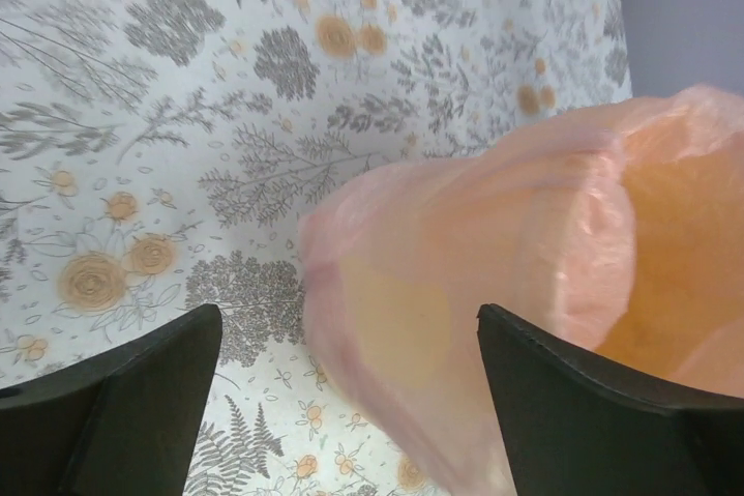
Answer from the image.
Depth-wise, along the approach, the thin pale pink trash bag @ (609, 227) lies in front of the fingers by 39 millimetres.
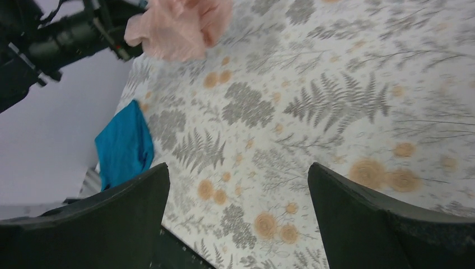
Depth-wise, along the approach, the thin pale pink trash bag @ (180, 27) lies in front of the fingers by 218 millimetres.
